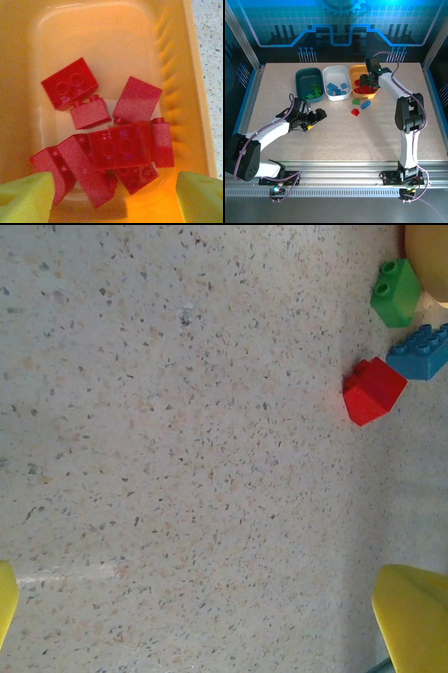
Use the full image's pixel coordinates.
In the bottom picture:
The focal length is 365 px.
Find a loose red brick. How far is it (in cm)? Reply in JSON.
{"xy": [374, 392], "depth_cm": 24.4}
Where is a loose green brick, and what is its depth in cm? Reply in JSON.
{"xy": [396, 293], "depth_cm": 24.6}
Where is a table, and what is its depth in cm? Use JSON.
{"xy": [124, 411], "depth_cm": 15.1}
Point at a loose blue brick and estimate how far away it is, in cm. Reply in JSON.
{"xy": [424, 352], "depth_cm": 26.8}
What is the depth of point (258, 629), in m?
0.252
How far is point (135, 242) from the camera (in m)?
0.139
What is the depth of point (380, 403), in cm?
24.4
